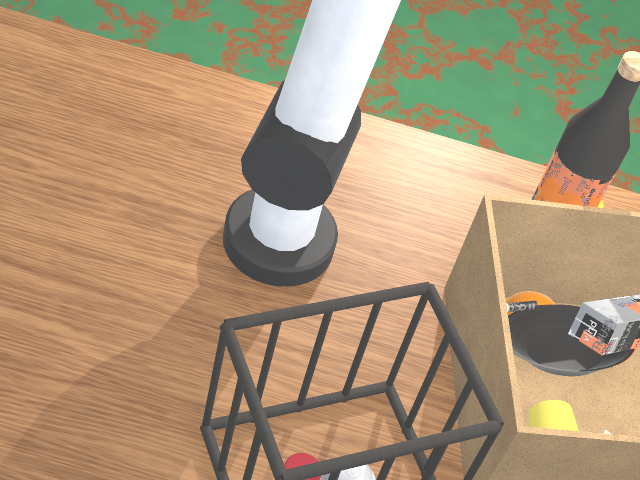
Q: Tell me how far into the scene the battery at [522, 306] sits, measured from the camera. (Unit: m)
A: 1.29m.
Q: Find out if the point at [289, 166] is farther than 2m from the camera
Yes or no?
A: No.
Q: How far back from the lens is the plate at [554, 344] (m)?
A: 1.27m.
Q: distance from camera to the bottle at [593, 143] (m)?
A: 1.32m.
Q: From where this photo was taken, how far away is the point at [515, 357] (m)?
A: 1.35m.
